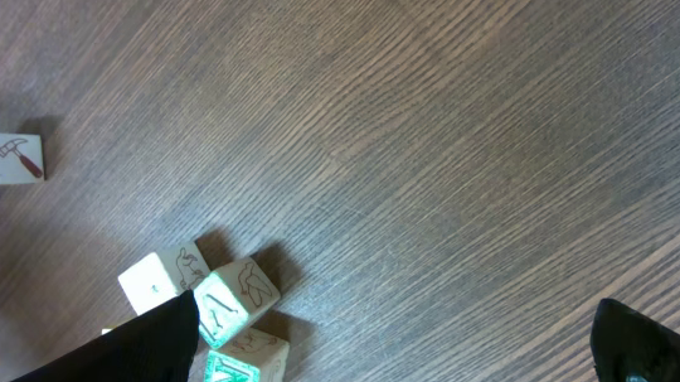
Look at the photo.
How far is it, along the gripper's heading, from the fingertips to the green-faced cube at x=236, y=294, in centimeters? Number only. 8.1
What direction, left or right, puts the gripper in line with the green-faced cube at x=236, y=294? left
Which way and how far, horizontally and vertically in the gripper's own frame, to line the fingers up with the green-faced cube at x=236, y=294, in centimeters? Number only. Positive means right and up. (-7.7, -6.6)
